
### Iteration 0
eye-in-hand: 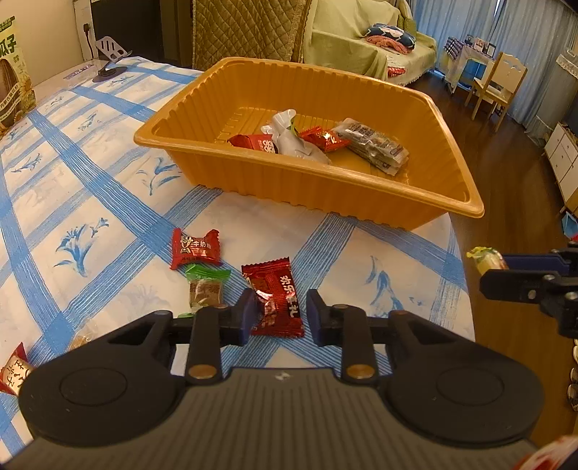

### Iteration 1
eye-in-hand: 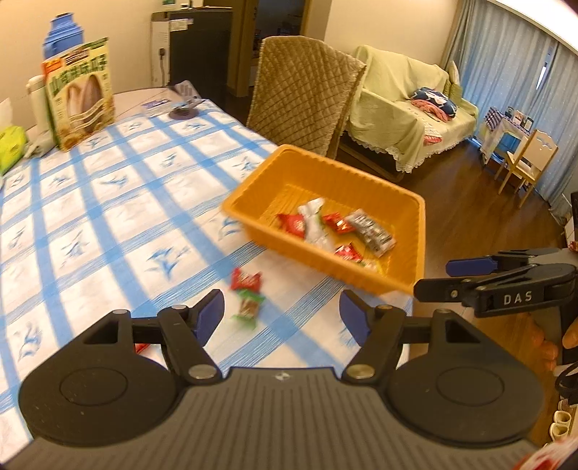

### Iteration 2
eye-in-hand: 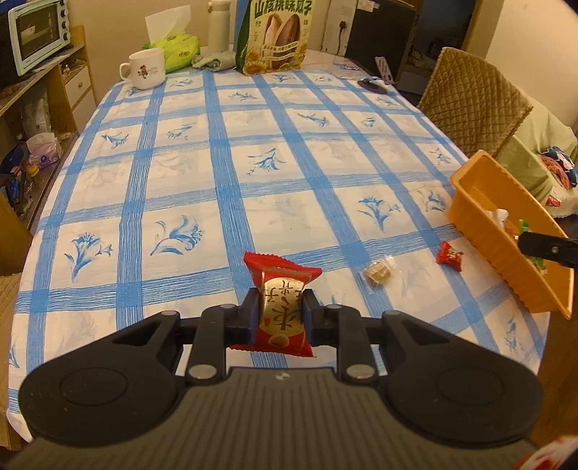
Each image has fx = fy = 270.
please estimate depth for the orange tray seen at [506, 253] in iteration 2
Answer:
10.2 inches
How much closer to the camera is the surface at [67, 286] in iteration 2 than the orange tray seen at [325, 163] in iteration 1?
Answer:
9.5 inches
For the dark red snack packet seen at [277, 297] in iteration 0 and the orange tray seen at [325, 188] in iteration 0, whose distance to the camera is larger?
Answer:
the orange tray
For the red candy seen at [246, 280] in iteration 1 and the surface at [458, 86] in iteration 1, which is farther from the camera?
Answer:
the surface at [458, 86] in iteration 1
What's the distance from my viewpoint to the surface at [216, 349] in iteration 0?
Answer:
2.8 inches
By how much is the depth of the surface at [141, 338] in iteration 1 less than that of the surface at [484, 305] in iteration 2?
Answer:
6.7 inches
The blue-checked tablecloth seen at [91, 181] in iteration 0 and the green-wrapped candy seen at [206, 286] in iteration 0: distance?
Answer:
7.5 inches
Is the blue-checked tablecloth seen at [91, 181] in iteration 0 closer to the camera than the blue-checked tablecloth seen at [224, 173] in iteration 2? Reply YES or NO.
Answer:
YES
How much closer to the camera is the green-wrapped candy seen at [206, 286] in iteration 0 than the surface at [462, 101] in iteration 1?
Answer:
112.4 inches
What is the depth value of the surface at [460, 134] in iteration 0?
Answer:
77.6 inches
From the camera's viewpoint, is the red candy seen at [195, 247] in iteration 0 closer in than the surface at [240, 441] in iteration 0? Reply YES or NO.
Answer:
NO
